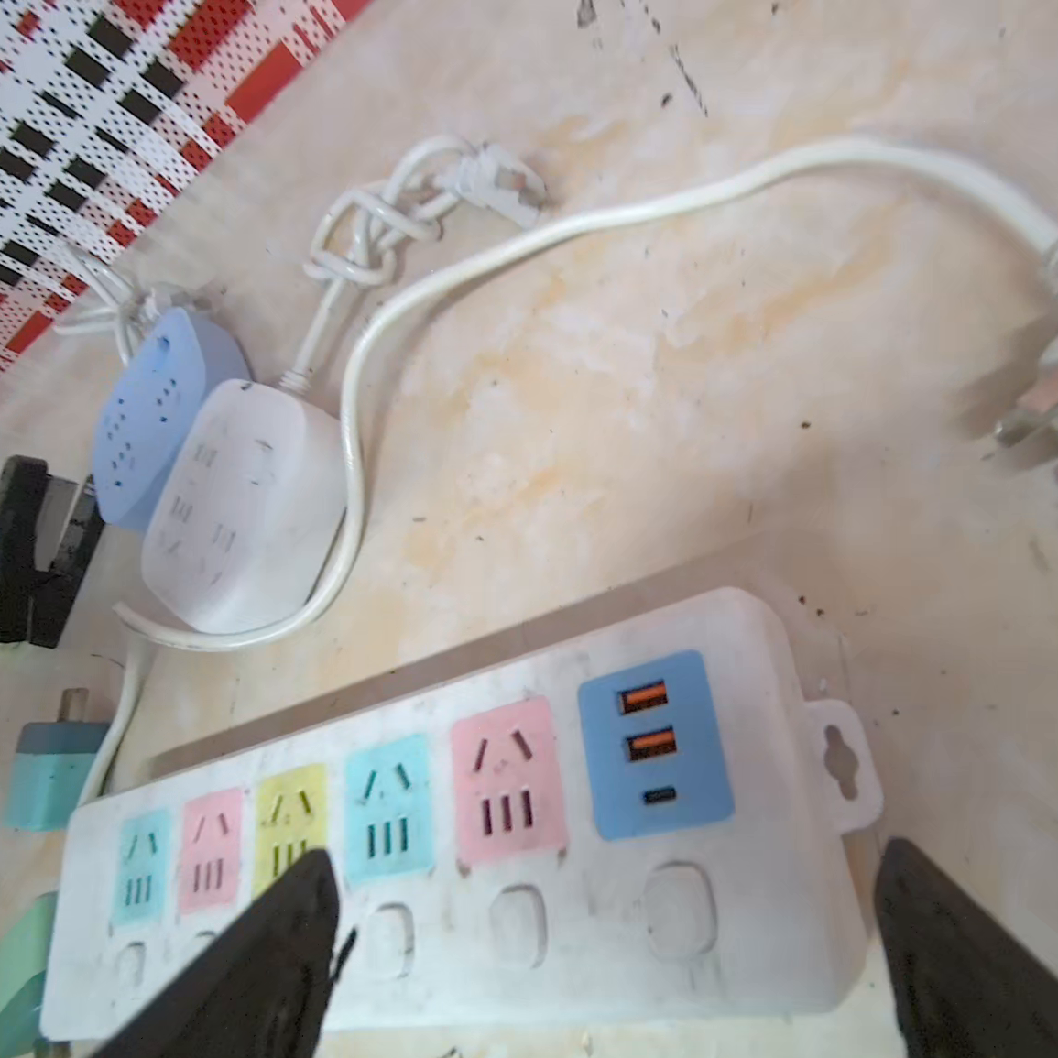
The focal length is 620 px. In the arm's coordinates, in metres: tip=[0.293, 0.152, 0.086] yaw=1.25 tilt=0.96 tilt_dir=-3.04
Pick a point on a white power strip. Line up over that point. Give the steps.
White power strip: at (584, 818)
Going straight down, the gripper lands at: (693, 862)
Gap right in the image ~ -0.026 m
Gap up in the image ~ 0.008 m
Image right, in the arm's axes = (cos(yaw), sin(yaw)) = (cos(1.25), sin(1.25)) = (0.315, 0.949)
Image up, in the arm's axes = (-sin(yaw), cos(yaw)) = (-0.949, 0.315)
Move = gap right * image right + gap up * image up = -0.026 * (0.315, 0.949) + 0.008 * (-0.949, 0.315) = (-0.016, -0.022) m
Target = tip + move = (0.293, 0.152) + (-0.016, -0.022) = (0.277, 0.130) m
Length of the move = sqrt((-0.016)**2 + (-0.022)**2) = 0.027 m
Lined up to begin with (within 0.02 m)? 0.027 >= 0.02, so no
